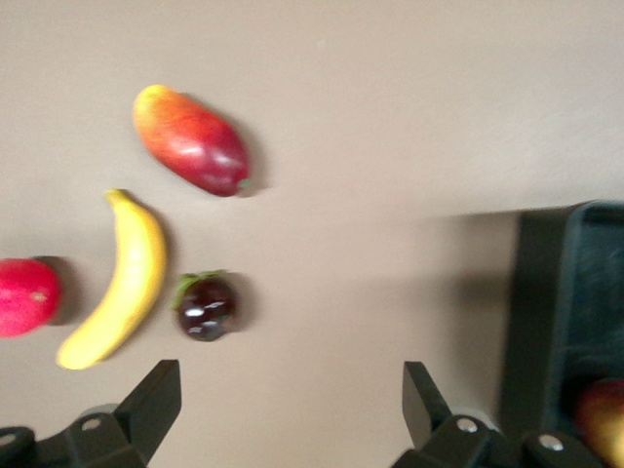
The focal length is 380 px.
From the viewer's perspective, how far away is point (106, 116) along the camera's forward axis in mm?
373

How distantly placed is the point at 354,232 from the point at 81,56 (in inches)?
12.57

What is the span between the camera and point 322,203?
36.4 cm

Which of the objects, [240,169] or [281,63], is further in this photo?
[281,63]

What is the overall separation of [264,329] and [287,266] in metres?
0.07

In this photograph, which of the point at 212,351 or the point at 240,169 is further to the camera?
the point at 212,351

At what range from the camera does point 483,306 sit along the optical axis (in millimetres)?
362

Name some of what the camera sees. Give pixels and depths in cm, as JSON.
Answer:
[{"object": "green cap", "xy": [184, 284], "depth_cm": 35.6}]

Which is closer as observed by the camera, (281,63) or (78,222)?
(281,63)

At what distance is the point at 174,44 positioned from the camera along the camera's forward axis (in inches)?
14.13

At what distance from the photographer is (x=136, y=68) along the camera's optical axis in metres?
0.36

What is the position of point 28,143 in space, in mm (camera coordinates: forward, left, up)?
(384, 294, 97)

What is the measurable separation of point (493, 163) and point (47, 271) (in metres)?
0.45

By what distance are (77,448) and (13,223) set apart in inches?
15.90

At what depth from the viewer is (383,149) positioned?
0.35m

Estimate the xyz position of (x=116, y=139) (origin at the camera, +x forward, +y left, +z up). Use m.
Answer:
(0.376, 0.199, 0.098)

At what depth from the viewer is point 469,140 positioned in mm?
345

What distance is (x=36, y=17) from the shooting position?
0.37 meters
